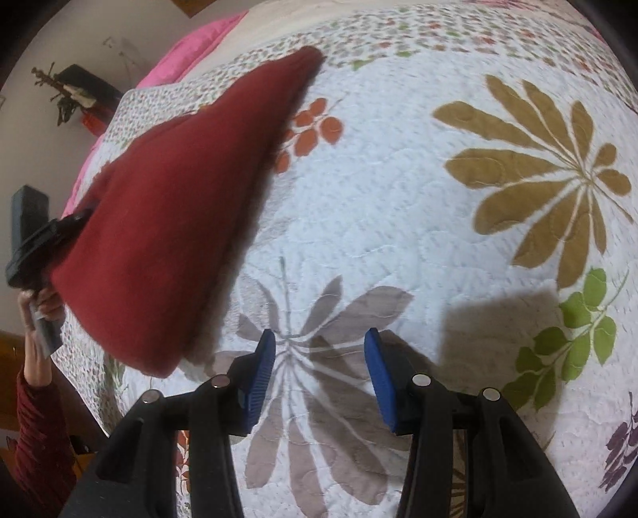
**Could you check which is nearer to the camera, pixel (281, 188) or the floral quilt @ (399, 199)?
(A) pixel (281, 188) (B) the floral quilt @ (399, 199)**
(B) the floral quilt @ (399, 199)

**Depth to pixel (417, 135), please.
(A) 12.3 cm (B) 22.4 cm**
(A) 12.3 cm

**Depth to pixel (144, 387), please.
(A) 11.9 cm (B) 19.6 cm (C) 7.2 cm (D) 32.2 cm**
(B) 19.6 cm

